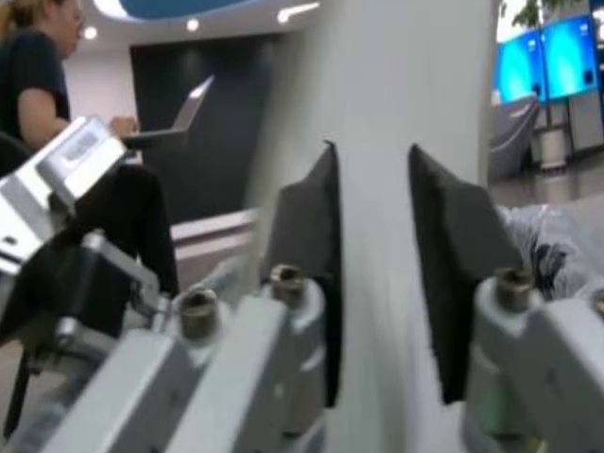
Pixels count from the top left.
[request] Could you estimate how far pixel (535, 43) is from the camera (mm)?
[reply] 5722 mm.
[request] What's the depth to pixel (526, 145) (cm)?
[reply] 581 cm.
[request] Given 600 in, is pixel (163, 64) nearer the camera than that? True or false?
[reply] True.
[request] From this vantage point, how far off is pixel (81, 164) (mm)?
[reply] 229 mm.
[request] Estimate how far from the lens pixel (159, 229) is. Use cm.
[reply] 169 cm.
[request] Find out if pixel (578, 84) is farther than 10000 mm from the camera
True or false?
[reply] False.
